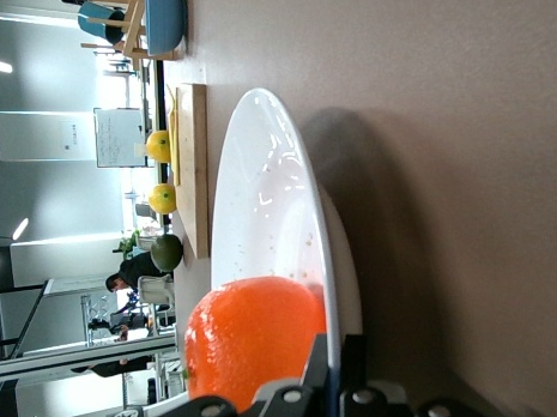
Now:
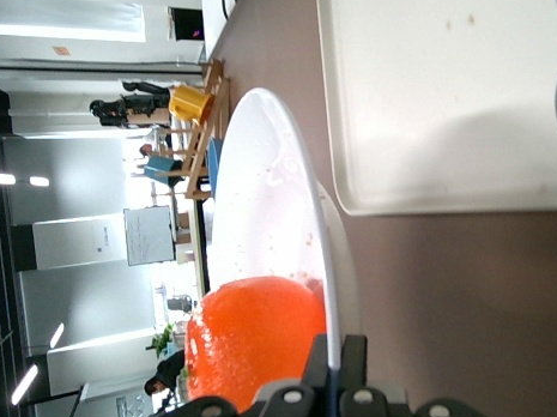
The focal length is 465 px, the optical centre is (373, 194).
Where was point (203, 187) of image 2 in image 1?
[141, 43]
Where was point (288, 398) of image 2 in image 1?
on the gripper
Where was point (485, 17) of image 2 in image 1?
out of view
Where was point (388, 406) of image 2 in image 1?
on the gripper
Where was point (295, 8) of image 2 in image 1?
out of view
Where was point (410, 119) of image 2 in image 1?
out of view
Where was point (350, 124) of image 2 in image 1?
out of view
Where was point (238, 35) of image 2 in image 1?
out of view
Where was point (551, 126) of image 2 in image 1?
out of view
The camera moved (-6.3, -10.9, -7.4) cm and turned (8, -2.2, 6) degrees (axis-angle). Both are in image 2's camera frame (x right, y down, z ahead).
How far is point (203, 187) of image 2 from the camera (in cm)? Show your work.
Same point in image 1: (141, 43)
Lens distortion: small
Corrected for the turn = (141, 43) rotated by (-8, 2.2, -6) degrees = (159, 137)
Shift in y = 137 - 187 = -50 px
Pixels from centre = 137 - 194 = -57 px
Depth = (focal length × move down - pixels from centre × move ahead) / shift = (465 × (-10.9) - (-57) × (-7.4)) / (-50) = (-5068.5 - 421.8) / (-50) = -5490.3 / (-50) = 109.8 cm
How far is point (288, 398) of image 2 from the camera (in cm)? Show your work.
Same point in image 1: it moves with the camera, so can't triangulate
Depth by eye ≈ 11.7 cm
